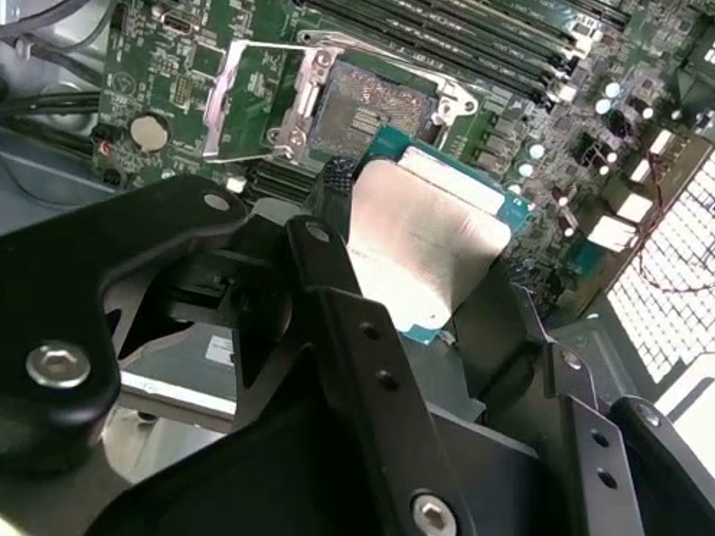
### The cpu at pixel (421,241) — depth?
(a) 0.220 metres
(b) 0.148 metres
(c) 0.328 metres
b

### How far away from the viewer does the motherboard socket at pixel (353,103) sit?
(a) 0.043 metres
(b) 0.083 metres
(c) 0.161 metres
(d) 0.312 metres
d

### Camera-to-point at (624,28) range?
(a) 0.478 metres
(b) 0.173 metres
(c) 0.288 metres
c

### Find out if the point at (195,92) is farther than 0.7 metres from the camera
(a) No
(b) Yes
a

